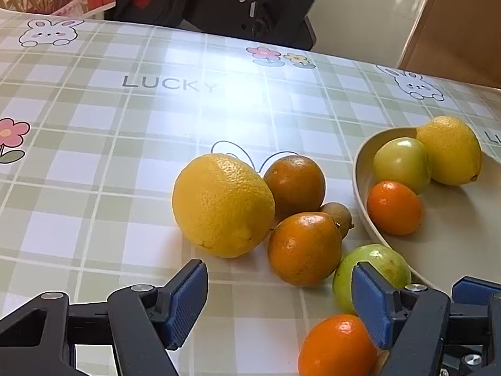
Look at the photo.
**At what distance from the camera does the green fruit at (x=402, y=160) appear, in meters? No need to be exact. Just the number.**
0.29

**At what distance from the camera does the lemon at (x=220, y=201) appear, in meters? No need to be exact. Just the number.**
0.21

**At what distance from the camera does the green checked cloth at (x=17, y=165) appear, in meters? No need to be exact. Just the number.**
0.25

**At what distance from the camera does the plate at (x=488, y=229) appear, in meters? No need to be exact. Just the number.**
0.31

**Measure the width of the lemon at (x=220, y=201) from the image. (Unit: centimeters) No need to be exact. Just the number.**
6

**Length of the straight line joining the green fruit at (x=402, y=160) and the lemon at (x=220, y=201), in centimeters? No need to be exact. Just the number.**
15

